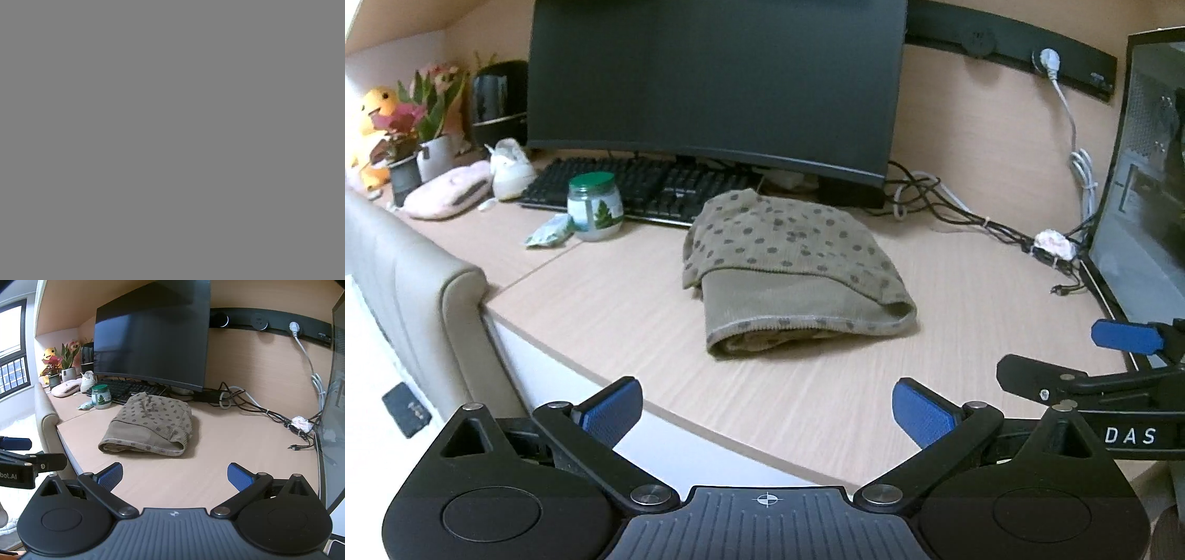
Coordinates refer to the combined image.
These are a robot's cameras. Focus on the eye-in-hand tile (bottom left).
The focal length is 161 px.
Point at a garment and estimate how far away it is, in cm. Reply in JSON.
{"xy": [149, 424], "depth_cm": 33.4}
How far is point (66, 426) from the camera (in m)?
0.447
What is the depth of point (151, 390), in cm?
57.3
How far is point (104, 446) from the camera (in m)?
0.323
